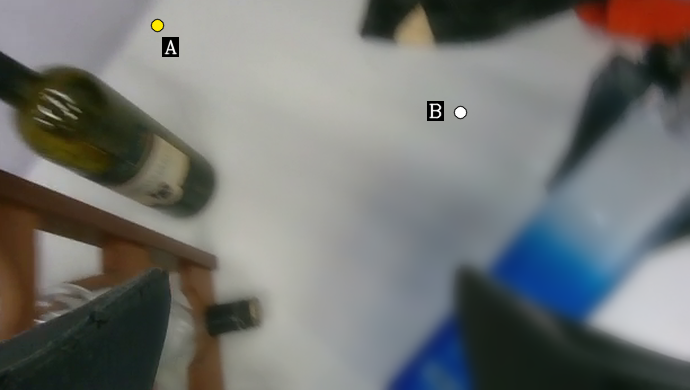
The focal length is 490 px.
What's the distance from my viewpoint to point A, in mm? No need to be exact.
~607 mm
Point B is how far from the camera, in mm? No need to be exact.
~480 mm
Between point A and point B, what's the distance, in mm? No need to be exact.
~393 mm
